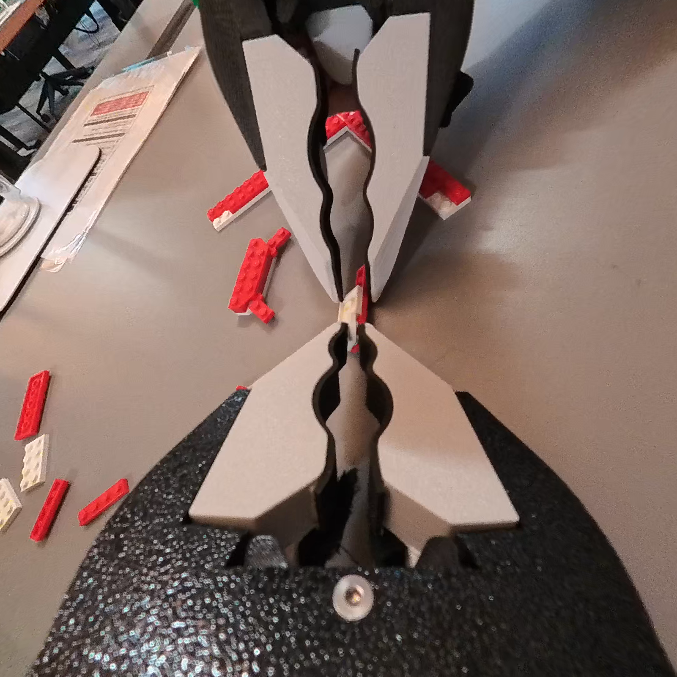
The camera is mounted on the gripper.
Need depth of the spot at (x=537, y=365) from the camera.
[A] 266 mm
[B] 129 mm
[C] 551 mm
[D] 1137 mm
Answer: B
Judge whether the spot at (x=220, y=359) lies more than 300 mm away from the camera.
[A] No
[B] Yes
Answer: A
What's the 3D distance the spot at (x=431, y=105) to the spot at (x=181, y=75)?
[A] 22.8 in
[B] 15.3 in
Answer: B
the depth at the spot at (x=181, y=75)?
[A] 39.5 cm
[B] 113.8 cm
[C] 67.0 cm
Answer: A
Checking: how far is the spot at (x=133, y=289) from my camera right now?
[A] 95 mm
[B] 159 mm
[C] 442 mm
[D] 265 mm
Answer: D
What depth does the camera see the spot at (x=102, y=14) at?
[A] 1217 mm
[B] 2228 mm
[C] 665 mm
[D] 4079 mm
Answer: D
